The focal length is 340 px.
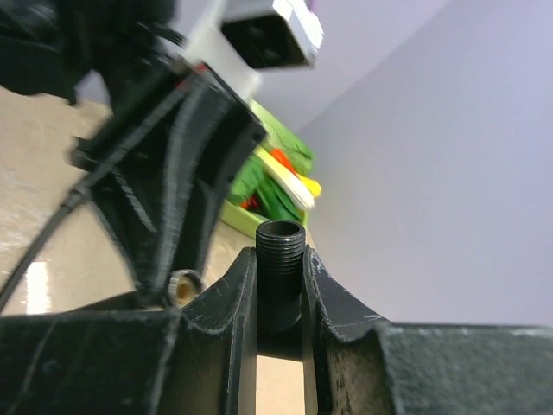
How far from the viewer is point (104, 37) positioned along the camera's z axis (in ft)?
0.76

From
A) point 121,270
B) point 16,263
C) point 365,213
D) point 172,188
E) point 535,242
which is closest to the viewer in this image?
point 172,188

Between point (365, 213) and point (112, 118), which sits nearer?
point (112, 118)

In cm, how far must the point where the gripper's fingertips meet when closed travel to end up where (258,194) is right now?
59.7

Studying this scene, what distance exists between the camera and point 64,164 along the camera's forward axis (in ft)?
1.82

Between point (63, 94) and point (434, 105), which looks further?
point (434, 105)

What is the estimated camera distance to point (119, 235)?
187mm

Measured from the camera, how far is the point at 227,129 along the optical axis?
0.22m

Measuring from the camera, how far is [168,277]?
179 mm

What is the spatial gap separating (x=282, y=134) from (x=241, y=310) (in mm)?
772

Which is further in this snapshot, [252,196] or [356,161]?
[356,161]

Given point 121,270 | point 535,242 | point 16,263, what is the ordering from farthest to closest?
point 535,242 > point 121,270 > point 16,263

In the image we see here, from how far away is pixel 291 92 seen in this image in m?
0.87

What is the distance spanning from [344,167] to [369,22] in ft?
1.13

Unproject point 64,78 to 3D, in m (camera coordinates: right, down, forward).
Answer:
(-0.152, -0.093, 0.233)

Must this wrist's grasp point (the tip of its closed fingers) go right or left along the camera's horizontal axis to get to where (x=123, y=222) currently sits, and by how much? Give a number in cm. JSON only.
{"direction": "left", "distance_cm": 9.0}

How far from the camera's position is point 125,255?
7.17 inches

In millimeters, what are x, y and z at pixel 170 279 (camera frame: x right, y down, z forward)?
(-60, 36, 180)

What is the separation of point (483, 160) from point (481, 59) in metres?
0.22

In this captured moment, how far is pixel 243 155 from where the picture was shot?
0.22 metres

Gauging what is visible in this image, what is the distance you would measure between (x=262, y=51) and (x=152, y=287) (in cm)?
14.5

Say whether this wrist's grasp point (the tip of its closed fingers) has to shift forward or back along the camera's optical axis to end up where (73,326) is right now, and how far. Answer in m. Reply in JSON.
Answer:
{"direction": "back", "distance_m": 0.116}

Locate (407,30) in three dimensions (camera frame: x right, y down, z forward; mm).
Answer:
(297, -436, 805)

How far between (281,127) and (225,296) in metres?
0.77

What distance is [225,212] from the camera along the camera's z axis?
69.6 centimetres

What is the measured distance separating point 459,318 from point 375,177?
36.5 cm

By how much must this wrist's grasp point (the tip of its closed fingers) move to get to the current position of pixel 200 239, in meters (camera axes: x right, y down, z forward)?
(-0.047, -0.003, 0.049)
